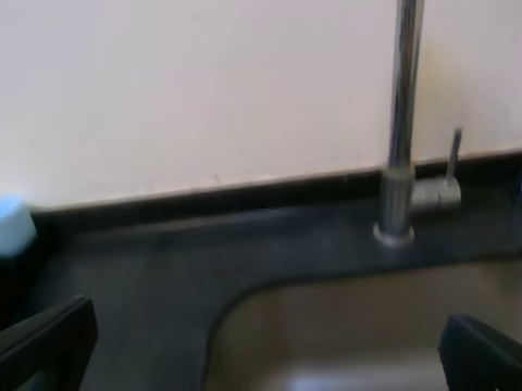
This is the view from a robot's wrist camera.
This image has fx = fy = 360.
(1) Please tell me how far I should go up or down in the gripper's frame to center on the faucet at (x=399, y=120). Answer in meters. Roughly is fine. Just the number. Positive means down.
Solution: 0.03
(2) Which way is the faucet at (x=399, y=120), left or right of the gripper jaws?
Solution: right
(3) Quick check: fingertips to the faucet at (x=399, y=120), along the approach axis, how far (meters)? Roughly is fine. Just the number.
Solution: 0.30
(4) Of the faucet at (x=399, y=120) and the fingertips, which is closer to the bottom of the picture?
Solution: the fingertips
